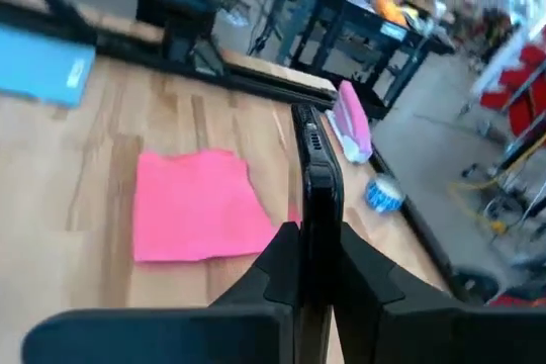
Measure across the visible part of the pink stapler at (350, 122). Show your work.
Actual size ≈ 7.0 cm
Endpoints: (334, 130), (365, 116)
Apparent size = √((365 − 334)² + (130 − 116)²) = 34 px
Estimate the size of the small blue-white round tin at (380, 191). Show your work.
Actual size ≈ 6.0 cm
Endpoints: (373, 179), (392, 211)
Apparent size = √((392 − 373)² + (211 − 179)²) = 37 px
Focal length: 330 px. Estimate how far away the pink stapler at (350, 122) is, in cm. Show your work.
Depth = focal length × actual size ÷ apparent size = 330 × 7.0 ÷ 34 = 67.9 cm
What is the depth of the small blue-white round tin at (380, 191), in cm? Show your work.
Depth = focal length × actual size ÷ apparent size = 330 × 6.0 ÷ 37 = 53.5 cm
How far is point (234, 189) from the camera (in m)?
0.40
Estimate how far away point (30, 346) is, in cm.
3.6
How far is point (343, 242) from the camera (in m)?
0.09
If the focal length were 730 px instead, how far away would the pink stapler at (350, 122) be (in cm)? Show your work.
Depth = focal length × actual size ÷ apparent size = 730 × 7.0 ÷ 34 = 150.3 cm
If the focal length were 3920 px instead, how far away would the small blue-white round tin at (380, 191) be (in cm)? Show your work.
Depth = focal length × actual size ÷ apparent size = 3920 × 6.0 ÷ 37 = 635.7 cm
